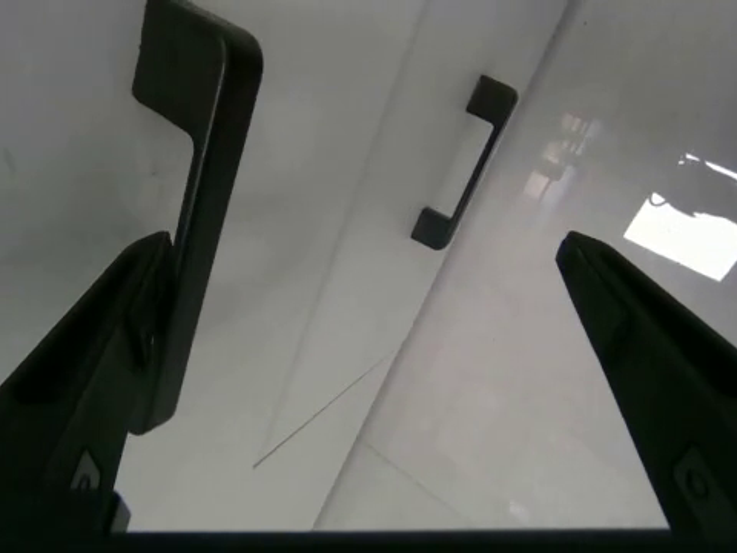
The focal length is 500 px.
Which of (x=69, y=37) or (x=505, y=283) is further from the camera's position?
(x=505, y=283)

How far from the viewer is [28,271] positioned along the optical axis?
0.329 feet

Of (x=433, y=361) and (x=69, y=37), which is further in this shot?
(x=433, y=361)

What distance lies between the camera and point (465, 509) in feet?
2.032

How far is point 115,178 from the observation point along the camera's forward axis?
0.109m

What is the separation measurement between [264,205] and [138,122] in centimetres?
7.1

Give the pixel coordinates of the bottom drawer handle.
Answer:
(192, 200)

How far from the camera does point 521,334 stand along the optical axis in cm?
50.6

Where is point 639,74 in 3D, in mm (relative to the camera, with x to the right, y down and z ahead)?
(211, -157, 408)

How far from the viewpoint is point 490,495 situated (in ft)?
1.942

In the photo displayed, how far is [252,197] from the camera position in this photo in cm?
16.9

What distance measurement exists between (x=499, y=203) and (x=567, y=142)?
0.254ft

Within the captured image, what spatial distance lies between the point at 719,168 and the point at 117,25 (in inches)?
17.49

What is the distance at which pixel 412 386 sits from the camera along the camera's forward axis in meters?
0.593

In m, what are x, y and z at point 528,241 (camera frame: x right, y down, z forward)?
(0.147, -0.032, 0.477)

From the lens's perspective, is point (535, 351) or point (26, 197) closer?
point (26, 197)

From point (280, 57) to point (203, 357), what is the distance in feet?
0.356

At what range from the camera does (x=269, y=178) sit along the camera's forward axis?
0.172m
